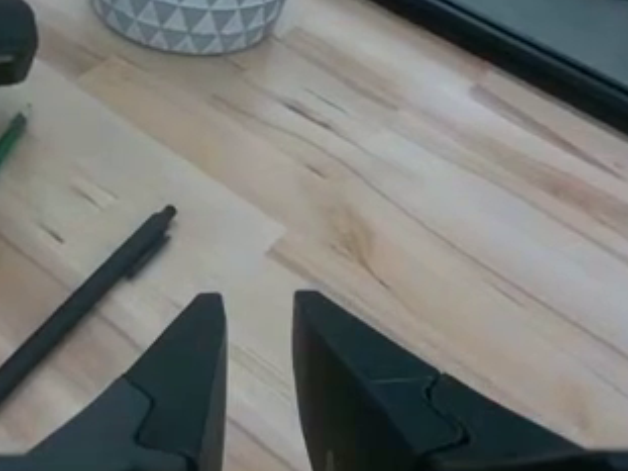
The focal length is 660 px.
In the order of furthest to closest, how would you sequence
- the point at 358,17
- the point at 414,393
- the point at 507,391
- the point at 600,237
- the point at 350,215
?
the point at 358,17, the point at 600,237, the point at 350,215, the point at 507,391, the point at 414,393

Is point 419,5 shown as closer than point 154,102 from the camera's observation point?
No

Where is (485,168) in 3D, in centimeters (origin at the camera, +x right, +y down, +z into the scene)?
(9.7, -3.9, 40.1)

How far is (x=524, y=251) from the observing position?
36.4 centimetres

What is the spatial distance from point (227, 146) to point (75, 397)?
0.530 ft

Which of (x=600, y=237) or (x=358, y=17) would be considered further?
(x=358, y=17)

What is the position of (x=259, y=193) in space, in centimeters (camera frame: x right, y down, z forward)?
(-2.9, -2.2, 33.8)

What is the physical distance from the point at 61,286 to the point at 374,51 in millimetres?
275

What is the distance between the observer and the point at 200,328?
8.8 centimetres

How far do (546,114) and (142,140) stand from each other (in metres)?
0.27

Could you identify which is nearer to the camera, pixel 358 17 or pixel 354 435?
pixel 354 435

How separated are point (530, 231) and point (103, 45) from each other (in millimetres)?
265

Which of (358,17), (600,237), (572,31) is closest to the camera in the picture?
(600,237)

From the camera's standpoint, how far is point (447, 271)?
1.114 ft

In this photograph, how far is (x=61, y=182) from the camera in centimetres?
30.5

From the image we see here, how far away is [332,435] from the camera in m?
0.09

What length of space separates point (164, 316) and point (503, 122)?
0.863ft

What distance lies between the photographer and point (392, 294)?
0.32 metres

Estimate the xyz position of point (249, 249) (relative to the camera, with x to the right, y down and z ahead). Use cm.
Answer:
(-3.2, 0.7, 31.3)

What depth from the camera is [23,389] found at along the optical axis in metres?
0.24

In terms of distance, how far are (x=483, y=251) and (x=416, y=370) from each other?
286mm

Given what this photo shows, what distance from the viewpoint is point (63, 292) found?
26.9 centimetres

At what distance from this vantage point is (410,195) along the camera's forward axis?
1.207 ft
